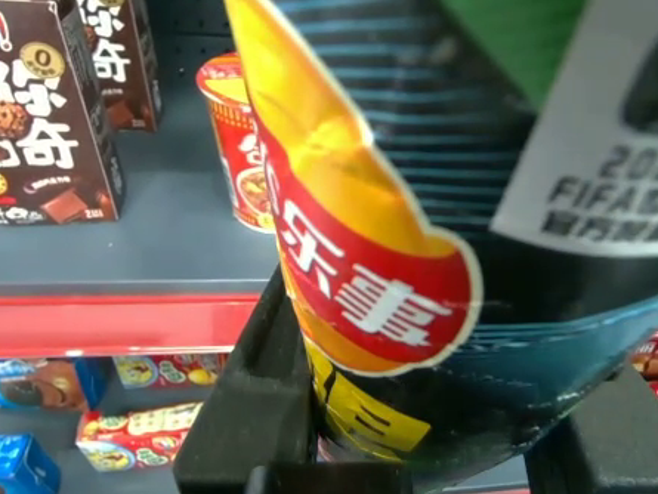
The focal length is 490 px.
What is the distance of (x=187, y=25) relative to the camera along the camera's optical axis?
492 millimetres

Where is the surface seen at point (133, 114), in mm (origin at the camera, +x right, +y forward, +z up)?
(-169, 443, 116)

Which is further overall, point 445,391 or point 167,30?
point 167,30

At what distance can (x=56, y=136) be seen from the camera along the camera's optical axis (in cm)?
31.4

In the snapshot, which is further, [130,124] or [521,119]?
[130,124]

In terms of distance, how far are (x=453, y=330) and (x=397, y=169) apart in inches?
0.82

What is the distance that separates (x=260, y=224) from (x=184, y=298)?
0.07m

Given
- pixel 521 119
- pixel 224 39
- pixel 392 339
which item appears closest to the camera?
pixel 521 119

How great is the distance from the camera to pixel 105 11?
384 millimetres

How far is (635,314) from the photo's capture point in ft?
0.15

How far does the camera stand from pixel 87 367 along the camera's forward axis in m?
0.62

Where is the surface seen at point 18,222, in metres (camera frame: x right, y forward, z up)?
(-0.213, 0.354, 0.017)

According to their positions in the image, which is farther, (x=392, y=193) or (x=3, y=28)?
(x=3, y=28)

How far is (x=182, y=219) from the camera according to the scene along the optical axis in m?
0.37

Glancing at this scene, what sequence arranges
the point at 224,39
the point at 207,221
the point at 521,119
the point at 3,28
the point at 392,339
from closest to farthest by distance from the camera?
1. the point at 521,119
2. the point at 392,339
3. the point at 3,28
4. the point at 207,221
5. the point at 224,39

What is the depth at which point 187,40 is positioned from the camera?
1.638 feet

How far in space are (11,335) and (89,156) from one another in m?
0.12

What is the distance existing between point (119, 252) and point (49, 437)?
0.43 m

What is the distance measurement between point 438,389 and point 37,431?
72.8 centimetres

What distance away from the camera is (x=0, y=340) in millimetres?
317

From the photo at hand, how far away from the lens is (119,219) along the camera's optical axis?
0.37 m

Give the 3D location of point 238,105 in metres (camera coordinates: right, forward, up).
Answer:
(-0.051, 0.286, 0.081)

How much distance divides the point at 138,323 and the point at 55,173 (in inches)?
4.37
